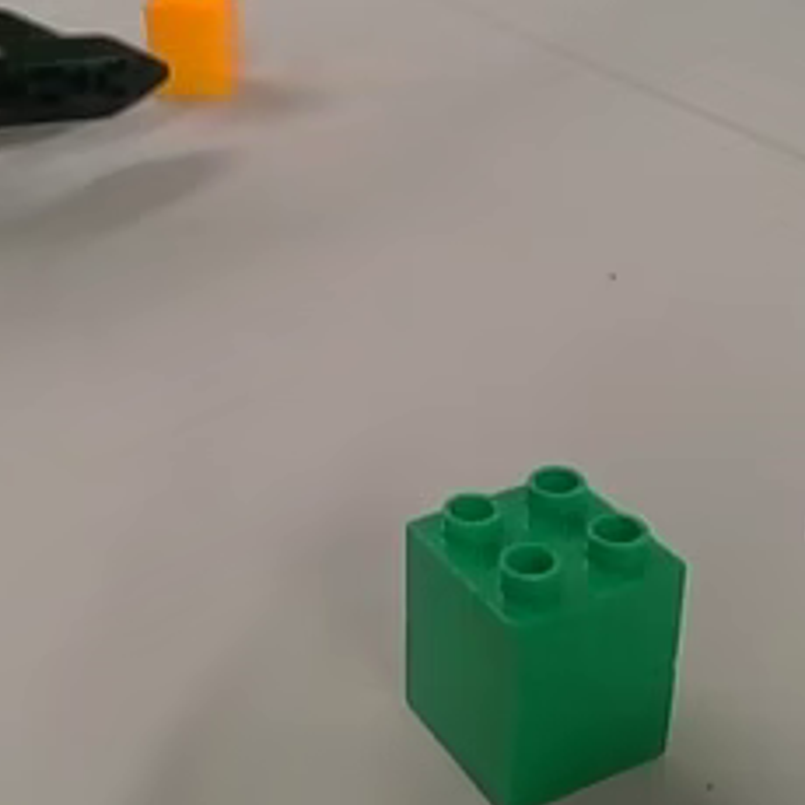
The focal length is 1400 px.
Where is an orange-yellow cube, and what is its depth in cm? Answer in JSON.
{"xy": [187, 12], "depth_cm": 53.4}
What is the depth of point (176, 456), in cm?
31.4
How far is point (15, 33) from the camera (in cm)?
49.2
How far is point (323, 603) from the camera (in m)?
0.265
